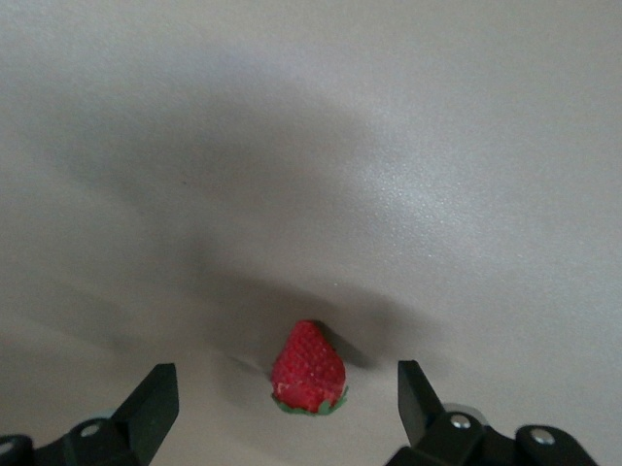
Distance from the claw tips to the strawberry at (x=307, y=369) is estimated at 2.0 cm.
